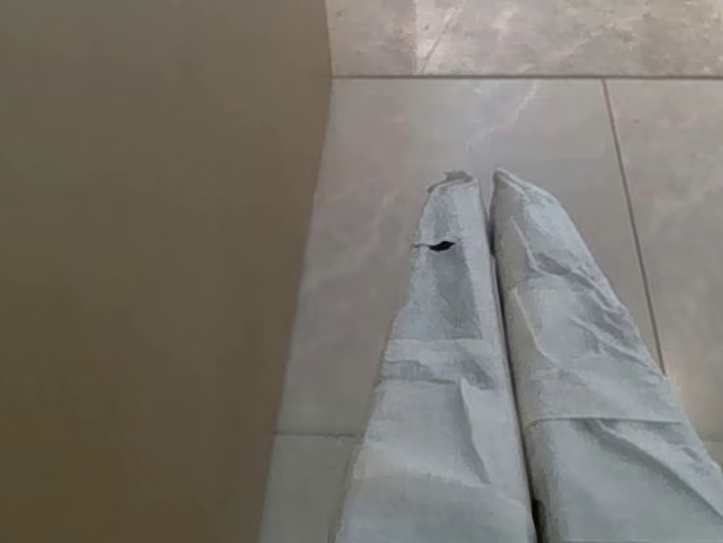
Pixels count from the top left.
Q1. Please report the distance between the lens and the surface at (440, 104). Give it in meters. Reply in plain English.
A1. In camera coordinates, the surface at (440, 104) has a depth of 1.24 m.

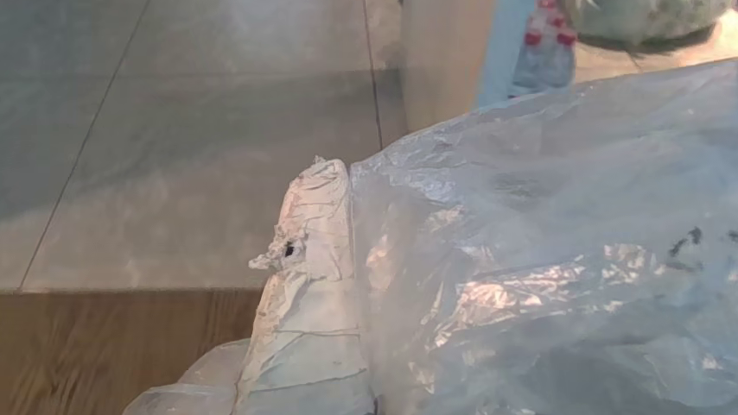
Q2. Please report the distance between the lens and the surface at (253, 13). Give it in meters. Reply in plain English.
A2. In camera coordinates, the surface at (253, 13) has a depth of 1.50 m.

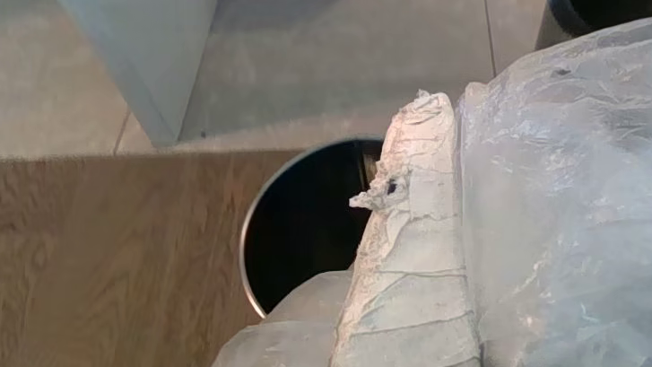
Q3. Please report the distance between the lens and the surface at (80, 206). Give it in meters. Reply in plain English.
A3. In camera coordinates, the surface at (80, 206) has a depth of 0.92 m.

